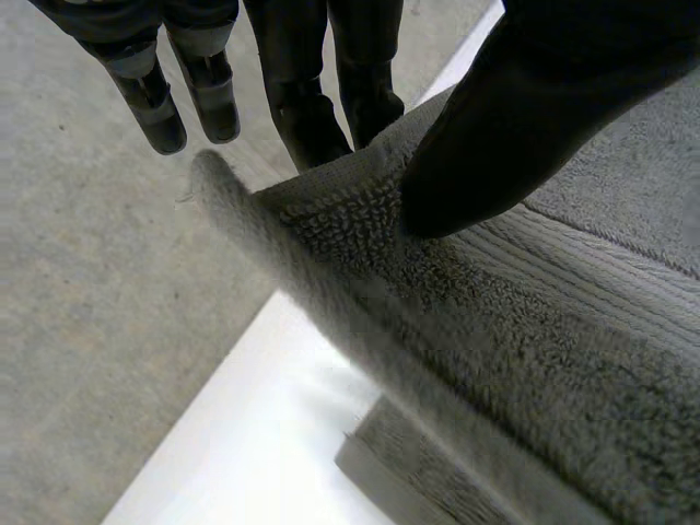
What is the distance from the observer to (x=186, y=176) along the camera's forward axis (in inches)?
21.55

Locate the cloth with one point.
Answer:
(526,328)

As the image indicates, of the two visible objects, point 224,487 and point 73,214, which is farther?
point 73,214

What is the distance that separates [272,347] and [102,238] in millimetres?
241

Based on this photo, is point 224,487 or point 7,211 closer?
point 224,487

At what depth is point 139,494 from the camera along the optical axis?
463 mm

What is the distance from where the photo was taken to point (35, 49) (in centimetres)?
47.0

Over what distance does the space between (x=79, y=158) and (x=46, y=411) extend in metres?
0.286

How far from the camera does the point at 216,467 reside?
37.2cm

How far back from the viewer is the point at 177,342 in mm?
537

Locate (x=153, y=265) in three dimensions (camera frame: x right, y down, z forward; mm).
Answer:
(-243, -1, 526)

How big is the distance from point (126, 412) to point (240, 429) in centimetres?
20.5

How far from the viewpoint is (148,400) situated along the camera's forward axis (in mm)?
519

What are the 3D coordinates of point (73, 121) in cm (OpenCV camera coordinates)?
(-31.7, -16.5, 48.6)

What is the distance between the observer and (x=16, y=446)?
0.455 metres

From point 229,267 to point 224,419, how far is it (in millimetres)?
211

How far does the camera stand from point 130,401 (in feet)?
1.671
